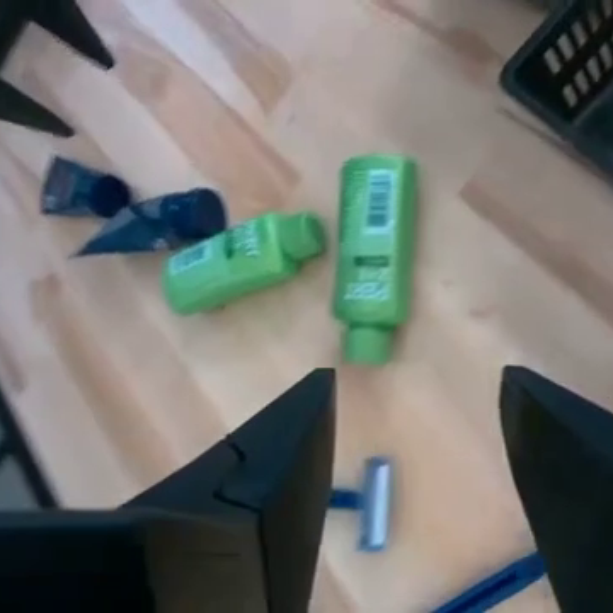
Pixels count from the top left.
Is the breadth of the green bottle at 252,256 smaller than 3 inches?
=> yes
